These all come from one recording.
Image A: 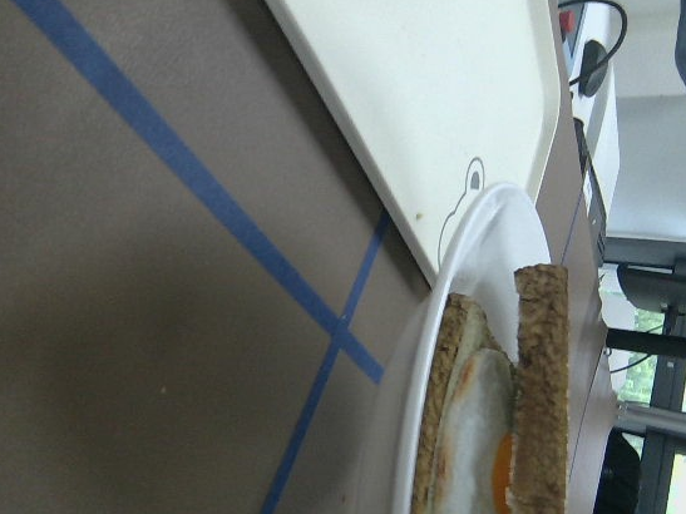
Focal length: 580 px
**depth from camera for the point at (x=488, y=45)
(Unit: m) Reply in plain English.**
Maybe 0.402m.

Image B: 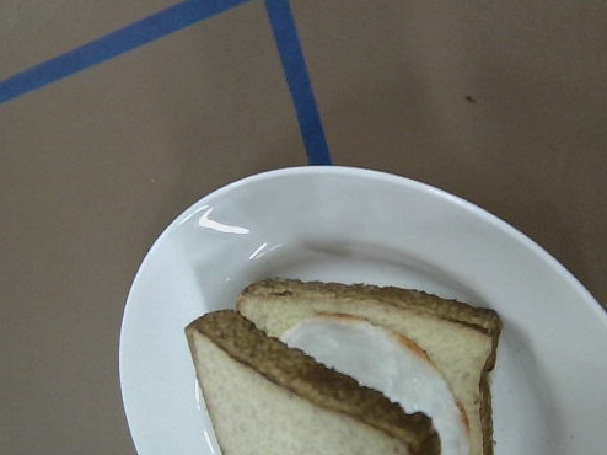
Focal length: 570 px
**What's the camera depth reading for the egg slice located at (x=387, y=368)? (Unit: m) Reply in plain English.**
Looks like 0.190m.

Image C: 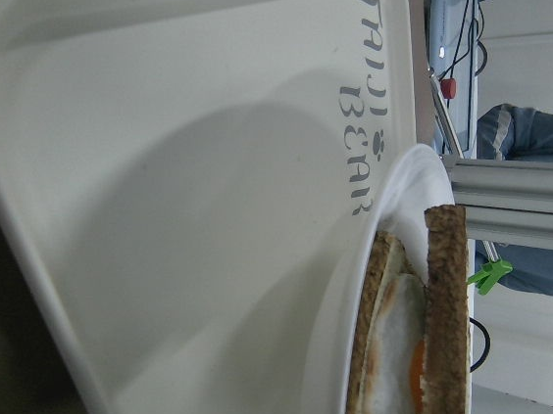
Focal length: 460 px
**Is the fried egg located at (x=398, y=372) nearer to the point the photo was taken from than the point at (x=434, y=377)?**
no

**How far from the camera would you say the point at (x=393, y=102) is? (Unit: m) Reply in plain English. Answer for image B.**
Approximately 0.214m.

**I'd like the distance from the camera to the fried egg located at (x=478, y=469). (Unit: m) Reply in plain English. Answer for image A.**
Maybe 0.163m.

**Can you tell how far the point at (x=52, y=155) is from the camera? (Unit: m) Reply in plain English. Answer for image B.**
It's 0.296m away.

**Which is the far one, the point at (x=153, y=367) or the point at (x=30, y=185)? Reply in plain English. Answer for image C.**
The point at (x=153, y=367).

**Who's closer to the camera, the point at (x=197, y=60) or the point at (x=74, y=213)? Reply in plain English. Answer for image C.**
The point at (x=74, y=213) is nearer the lens.

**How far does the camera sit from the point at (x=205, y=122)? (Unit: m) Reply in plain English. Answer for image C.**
Maybe 0.165m.

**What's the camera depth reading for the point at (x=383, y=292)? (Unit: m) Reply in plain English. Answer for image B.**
The point at (x=383, y=292) sits about 0.206m away.

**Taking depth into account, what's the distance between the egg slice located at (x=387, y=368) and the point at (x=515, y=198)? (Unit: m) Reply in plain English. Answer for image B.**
Around 0.077m, point to point.

